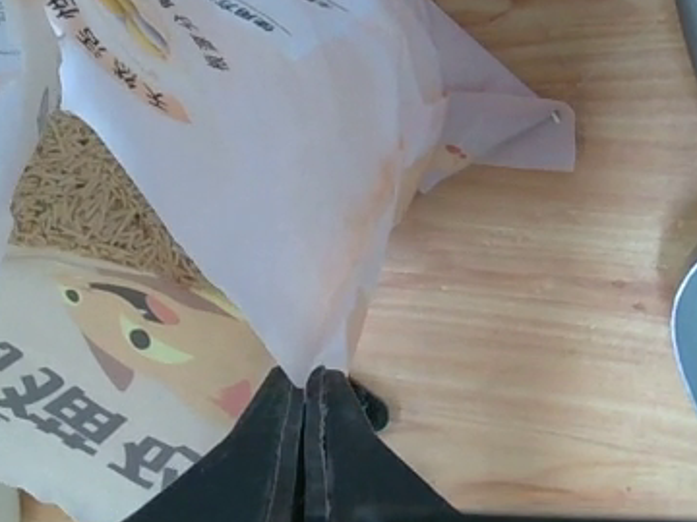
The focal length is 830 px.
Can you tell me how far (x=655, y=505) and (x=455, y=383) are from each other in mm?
94

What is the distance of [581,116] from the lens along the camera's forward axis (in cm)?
31.4

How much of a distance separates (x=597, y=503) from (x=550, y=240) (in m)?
0.11

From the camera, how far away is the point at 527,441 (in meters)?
0.35

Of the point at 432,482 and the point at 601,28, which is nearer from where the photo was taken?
the point at 601,28

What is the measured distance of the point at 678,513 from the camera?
340mm

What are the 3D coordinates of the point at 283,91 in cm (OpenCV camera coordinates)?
(-1.3, -3.4, 16.8)

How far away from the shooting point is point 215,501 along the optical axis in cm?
8.4

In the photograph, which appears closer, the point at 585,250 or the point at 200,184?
the point at 200,184

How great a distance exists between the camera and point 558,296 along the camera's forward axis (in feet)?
1.09

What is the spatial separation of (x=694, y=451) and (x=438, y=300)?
11.6 centimetres

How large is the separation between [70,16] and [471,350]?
241 mm

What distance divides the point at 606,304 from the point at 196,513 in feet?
0.90

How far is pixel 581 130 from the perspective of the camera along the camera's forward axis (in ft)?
1.03

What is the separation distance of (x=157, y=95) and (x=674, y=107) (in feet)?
0.73

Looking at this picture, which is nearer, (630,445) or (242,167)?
(242,167)

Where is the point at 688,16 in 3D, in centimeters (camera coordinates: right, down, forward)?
(10.1, -7.3, 25.6)

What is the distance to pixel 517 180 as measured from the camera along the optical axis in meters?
0.33

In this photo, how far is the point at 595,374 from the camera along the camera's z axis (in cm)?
33.6

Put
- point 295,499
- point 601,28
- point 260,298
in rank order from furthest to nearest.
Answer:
1. point 601,28
2. point 260,298
3. point 295,499

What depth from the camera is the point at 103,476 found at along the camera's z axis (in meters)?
0.18

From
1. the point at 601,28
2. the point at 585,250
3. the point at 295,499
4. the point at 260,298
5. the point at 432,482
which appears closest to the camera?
the point at 295,499

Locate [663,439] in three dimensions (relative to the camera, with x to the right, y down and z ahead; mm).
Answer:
(125, 71, 334)
